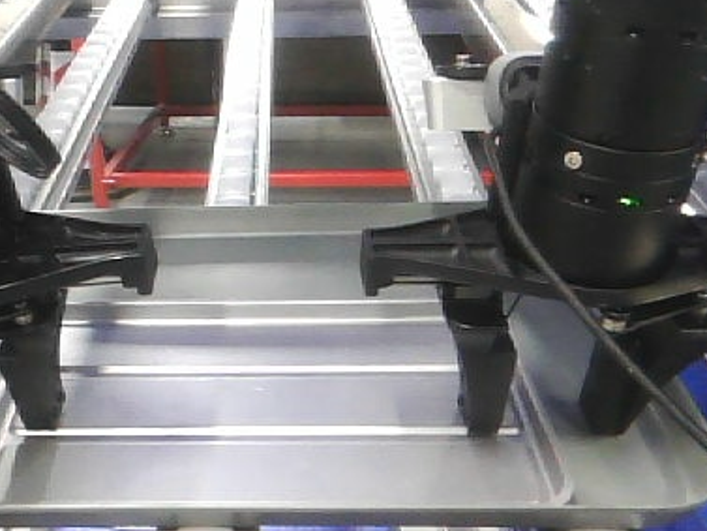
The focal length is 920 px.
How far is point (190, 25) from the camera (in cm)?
116.0
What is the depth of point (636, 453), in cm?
38.3
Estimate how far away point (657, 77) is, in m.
0.276
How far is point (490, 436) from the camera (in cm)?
38.5
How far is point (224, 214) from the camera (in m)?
0.548
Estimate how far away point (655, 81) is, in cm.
27.6
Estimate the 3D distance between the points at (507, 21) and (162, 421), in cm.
61.4
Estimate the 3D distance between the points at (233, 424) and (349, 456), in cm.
5.3
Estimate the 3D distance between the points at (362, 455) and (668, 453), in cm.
12.6
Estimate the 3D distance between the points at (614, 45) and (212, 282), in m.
0.271
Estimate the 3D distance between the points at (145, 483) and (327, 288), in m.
0.176
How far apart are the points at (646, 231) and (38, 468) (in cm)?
24.5
